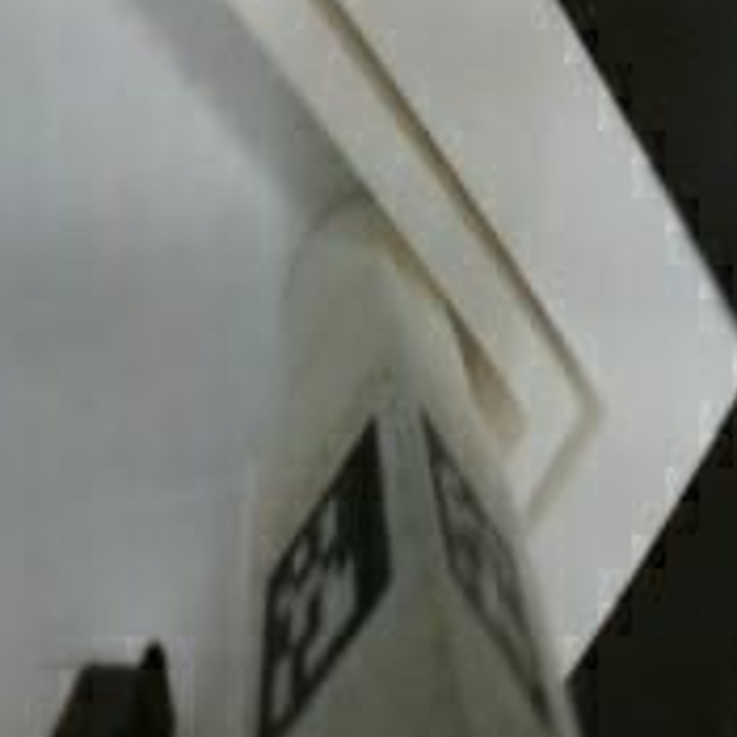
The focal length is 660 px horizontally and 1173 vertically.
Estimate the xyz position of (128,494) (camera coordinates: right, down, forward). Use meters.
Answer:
(-0.049, 0.014, 0.138)

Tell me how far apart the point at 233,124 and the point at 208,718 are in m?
0.078

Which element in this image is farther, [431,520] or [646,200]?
[646,200]

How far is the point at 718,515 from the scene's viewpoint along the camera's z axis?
0.526 ft

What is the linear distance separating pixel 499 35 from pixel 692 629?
11.7 cm

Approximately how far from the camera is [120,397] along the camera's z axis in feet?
0.435

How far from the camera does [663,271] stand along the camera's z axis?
0.110 m

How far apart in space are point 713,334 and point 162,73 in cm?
10.0

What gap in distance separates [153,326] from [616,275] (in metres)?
0.085

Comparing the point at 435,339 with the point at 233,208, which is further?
the point at 233,208

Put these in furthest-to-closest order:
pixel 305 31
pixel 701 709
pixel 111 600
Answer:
pixel 701 709
pixel 111 600
pixel 305 31

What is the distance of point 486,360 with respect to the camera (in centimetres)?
11.4

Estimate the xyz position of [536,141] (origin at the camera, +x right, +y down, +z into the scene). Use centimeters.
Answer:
(2.6, -2.0, 10.2)

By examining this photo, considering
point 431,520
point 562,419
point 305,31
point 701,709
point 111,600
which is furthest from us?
point 701,709

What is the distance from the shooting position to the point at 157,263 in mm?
126

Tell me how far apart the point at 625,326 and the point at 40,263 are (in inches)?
4.10

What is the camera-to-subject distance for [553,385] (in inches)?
4.44

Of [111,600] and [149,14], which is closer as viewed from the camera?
[149,14]

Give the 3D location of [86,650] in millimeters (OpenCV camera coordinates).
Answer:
(-60, 34, 147)

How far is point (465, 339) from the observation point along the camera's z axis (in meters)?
0.115

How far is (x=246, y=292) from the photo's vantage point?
5.10 inches

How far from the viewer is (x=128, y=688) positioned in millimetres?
79

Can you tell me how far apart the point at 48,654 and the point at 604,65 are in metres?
0.134
